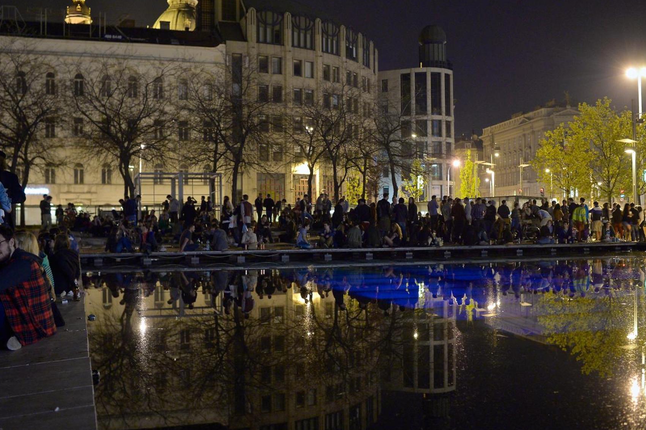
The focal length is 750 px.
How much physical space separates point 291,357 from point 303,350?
444 millimetres

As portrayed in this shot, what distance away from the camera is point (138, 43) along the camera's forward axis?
57.3m

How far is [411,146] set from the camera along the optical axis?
151ft

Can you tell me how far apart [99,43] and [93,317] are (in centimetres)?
4865

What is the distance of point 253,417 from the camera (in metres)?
5.86

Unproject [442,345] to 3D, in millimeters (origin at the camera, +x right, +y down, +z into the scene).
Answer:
(1424, 1556, 8937)

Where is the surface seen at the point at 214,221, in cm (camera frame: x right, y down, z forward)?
(-358, 22, 2477)

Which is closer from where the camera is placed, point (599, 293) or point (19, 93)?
point (599, 293)

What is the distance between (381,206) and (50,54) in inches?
1466

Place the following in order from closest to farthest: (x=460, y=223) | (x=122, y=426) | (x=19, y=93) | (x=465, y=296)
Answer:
(x=122, y=426), (x=465, y=296), (x=460, y=223), (x=19, y=93)

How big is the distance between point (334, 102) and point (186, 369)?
62692mm

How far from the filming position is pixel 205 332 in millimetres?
9929

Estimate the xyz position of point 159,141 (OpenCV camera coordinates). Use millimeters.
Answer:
(-8690, -3906, 39910)

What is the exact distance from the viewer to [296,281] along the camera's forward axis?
679 inches

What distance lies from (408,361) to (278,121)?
40.1 m

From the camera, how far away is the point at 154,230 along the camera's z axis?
29.0 metres

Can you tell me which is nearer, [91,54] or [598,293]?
[598,293]

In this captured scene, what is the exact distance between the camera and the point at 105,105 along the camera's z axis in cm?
3895

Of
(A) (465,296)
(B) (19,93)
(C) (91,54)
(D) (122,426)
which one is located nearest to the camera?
(D) (122,426)

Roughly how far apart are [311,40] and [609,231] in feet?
145

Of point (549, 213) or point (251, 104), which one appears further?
point (251, 104)

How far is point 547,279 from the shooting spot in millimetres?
17388

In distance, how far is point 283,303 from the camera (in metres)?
13.1
